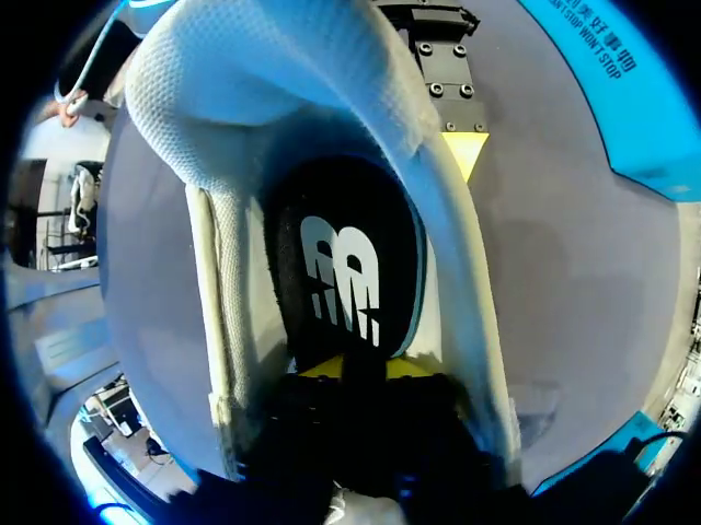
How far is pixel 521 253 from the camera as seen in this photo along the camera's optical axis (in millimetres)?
120

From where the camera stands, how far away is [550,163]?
11.0cm

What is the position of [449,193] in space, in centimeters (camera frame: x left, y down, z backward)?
(-2.2, -2.0, -5.7)

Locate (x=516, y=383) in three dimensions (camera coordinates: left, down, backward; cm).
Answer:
(-11.2, 8.5, -12.9)

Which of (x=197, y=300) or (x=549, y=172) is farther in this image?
(x=197, y=300)

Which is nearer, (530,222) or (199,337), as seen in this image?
(530,222)

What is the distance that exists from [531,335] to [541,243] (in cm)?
6.3

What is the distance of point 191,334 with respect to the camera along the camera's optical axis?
147mm

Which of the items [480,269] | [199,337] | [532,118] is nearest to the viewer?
[480,269]

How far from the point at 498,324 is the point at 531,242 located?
0.057 metres

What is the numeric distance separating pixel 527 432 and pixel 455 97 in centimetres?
25.6

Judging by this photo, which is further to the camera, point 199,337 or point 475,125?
point 199,337

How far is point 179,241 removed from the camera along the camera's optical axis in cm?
13.8

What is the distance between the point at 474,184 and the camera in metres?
0.118

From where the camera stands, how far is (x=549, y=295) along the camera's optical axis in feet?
0.395

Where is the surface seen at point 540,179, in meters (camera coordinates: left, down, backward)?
(-0.116, -0.059, -0.113)

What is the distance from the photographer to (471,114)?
0.062 meters

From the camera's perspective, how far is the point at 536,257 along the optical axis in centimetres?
11.9

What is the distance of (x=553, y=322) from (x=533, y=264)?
50 millimetres

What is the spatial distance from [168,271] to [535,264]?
0.911 ft

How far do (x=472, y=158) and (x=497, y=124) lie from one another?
0.277 feet

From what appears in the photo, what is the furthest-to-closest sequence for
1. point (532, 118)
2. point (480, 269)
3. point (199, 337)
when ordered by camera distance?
point (199, 337) → point (532, 118) → point (480, 269)

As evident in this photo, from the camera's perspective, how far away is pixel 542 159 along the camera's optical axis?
0.110 meters
